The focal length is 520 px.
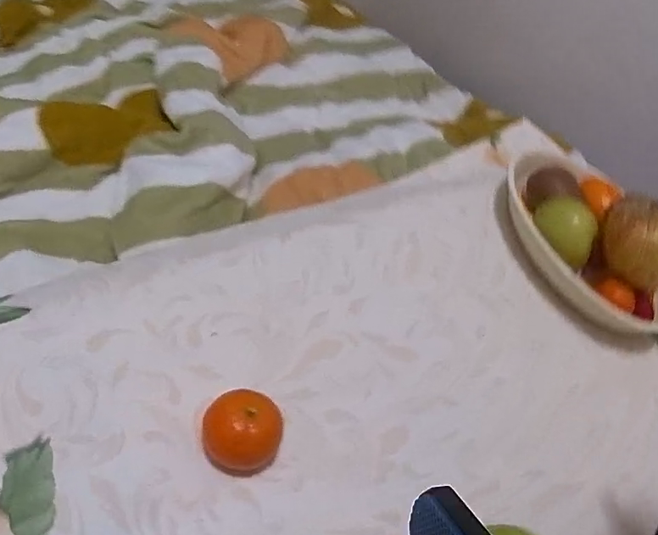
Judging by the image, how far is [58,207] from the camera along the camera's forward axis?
54.2 centimetres

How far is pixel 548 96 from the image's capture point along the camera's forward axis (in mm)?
990

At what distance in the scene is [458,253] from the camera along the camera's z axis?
380 mm

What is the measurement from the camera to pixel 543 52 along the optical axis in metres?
0.960

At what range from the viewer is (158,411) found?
0.781 ft

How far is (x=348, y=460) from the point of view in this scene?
25.1cm

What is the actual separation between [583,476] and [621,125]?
82.7cm

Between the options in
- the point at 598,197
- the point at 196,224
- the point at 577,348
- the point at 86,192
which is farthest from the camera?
the point at 86,192

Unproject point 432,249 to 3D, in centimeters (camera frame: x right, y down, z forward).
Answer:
(7.5, -1.4, 37.4)

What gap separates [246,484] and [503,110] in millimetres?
1071

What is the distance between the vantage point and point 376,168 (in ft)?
2.171

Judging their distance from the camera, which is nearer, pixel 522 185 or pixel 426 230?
pixel 426 230

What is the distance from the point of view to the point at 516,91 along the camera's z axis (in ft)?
3.442

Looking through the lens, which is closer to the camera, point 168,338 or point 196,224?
point 168,338

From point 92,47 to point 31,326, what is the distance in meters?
0.719

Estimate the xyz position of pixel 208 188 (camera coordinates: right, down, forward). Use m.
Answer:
(-0.125, -0.085, 0.539)

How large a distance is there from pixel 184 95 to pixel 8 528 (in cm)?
59.1

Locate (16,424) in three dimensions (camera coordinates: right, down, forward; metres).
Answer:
(-0.147, 0.074, 0.209)

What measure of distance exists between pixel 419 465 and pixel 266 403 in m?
0.094

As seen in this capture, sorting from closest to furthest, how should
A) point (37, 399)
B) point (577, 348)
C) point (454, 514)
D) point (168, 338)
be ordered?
point (454, 514) < point (37, 399) < point (168, 338) < point (577, 348)

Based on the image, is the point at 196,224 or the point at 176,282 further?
the point at 196,224

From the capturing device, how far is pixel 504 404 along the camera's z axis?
30.4 centimetres

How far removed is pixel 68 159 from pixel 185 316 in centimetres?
41.5
